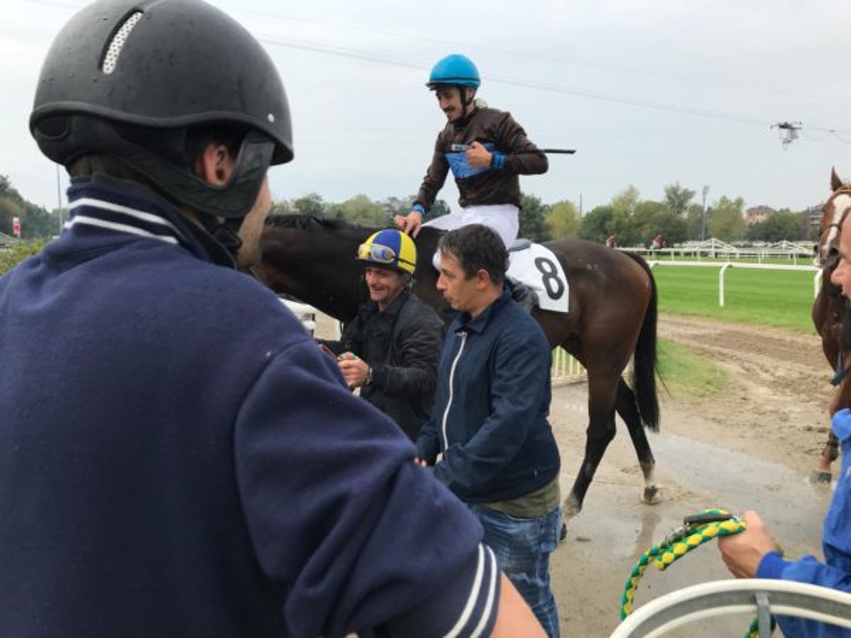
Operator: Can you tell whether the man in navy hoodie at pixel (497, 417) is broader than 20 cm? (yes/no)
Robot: Yes
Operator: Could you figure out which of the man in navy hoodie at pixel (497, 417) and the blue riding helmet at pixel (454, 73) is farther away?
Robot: The blue riding helmet
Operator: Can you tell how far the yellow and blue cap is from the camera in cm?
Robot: 393 cm
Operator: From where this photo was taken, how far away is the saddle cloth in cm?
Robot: 488 cm
